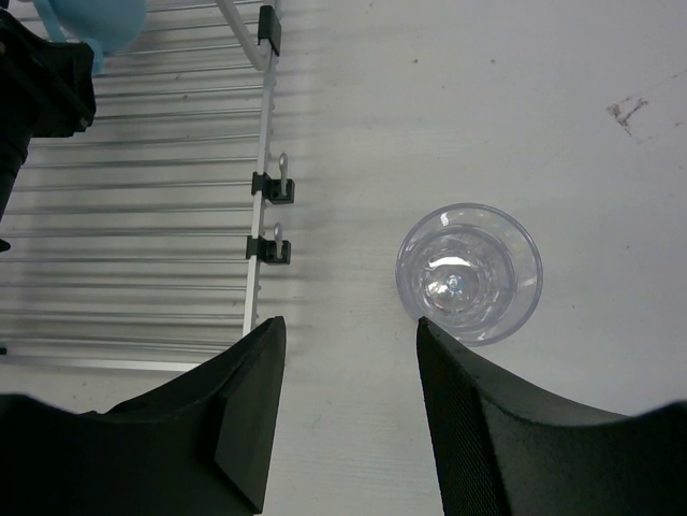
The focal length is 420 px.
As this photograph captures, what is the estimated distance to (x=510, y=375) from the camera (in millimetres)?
92

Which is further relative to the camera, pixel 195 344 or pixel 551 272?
pixel 195 344

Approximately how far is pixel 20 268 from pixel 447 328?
17.47 inches

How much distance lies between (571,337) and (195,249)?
0.357 metres

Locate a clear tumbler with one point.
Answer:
(469, 274)

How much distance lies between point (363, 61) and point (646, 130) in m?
0.277

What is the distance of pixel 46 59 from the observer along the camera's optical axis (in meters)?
0.306

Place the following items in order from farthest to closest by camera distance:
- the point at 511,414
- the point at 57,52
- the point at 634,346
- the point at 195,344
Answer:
the point at 195,344, the point at 634,346, the point at 57,52, the point at 511,414

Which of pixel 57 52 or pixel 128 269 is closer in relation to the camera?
pixel 57 52

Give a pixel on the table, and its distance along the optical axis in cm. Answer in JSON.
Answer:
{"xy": [451, 108], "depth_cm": 41.1}

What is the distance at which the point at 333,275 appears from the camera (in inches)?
15.61

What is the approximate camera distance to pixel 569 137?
0.390 meters

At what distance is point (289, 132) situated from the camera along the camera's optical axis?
0.429 meters

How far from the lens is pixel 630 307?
35.6 centimetres

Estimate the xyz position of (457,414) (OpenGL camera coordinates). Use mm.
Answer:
(22, -31, -87)

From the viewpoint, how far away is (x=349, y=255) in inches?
15.67

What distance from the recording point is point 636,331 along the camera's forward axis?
13.88 inches

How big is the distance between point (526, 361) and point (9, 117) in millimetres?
436

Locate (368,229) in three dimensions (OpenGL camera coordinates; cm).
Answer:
(1.6, 3.3, -40.0)
